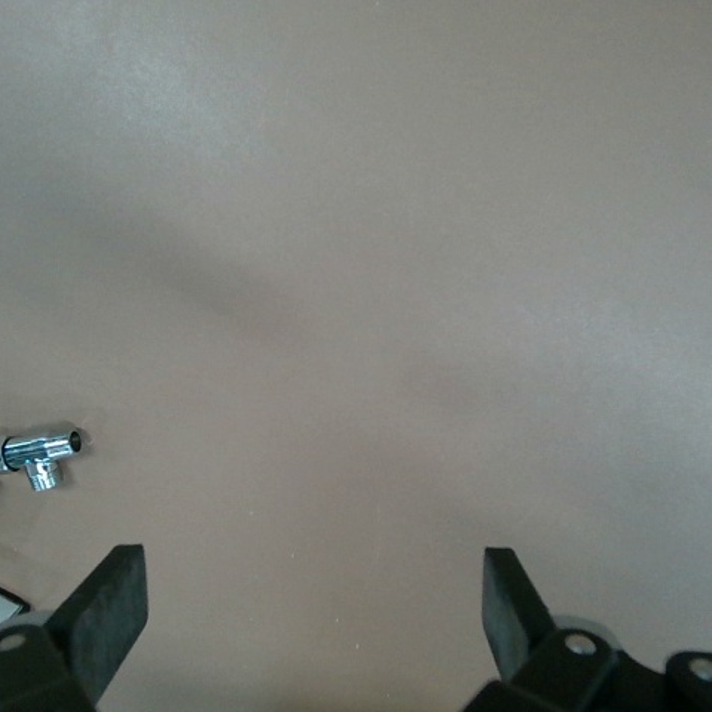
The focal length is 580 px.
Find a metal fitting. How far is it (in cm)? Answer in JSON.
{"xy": [37, 453], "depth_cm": 37.5}
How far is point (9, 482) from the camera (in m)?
0.400
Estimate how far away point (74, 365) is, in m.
0.382
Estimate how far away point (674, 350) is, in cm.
36.7
